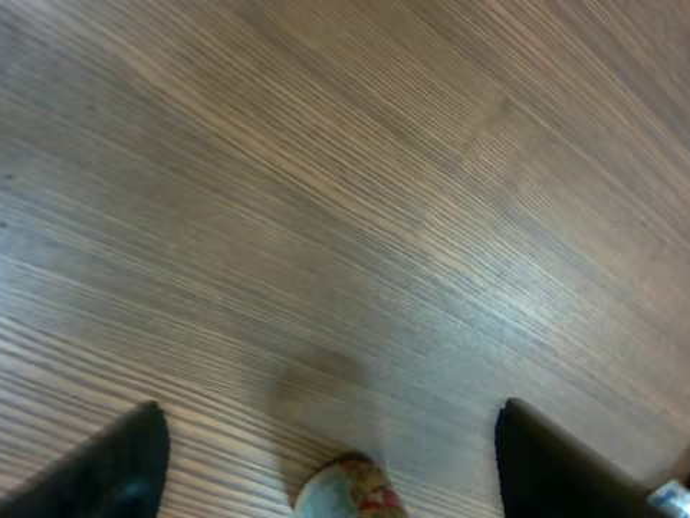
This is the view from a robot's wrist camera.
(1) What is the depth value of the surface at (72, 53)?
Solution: 19 centimetres.
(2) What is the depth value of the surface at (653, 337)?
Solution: 35 centimetres.
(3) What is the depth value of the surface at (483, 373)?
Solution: 31 centimetres.
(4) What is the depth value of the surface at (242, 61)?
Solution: 21 centimetres.
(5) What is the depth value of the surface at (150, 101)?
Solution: 20 centimetres.
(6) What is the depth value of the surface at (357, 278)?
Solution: 26 centimetres.
